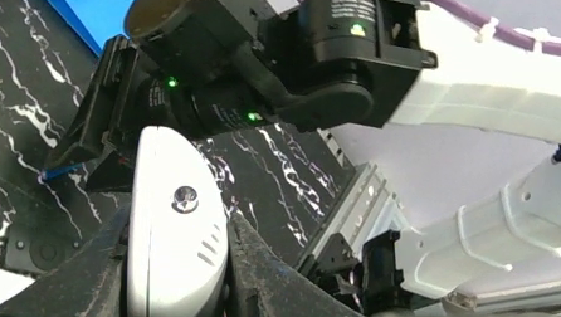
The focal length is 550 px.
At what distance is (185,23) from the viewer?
0.997 feet

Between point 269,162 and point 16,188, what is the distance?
0.354 metres

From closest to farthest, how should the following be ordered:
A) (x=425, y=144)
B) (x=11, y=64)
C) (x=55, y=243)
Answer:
(x=55, y=243) → (x=11, y=64) → (x=425, y=144)

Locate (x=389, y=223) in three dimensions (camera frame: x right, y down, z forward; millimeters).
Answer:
(165, 101, 893)

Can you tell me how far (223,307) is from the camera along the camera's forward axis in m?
0.110

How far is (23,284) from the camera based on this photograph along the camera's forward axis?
1.342 feet

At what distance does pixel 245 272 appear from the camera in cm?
9.8

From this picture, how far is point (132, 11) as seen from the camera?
1.067 ft

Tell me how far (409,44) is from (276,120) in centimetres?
9.3

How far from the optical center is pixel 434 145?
0.863 m

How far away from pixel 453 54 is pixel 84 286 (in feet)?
0.946

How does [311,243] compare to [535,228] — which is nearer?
[535,228]

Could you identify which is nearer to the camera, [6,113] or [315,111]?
[315,111]

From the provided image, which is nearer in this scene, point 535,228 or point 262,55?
point 262,55

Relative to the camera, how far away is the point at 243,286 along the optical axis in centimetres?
9.2

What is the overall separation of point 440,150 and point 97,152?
0.599 meters

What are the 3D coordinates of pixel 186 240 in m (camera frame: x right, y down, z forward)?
(-0.018, 0.016, 0.104)

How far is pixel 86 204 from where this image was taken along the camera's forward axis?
0.484 metres

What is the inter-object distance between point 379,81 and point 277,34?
6.8 cm

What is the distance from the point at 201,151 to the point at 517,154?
0.457m

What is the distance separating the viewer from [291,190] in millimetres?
736

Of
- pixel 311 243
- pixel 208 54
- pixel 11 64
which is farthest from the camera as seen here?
pixel 311 243

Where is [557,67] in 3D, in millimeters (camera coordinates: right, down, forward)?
(160, -54, 346)
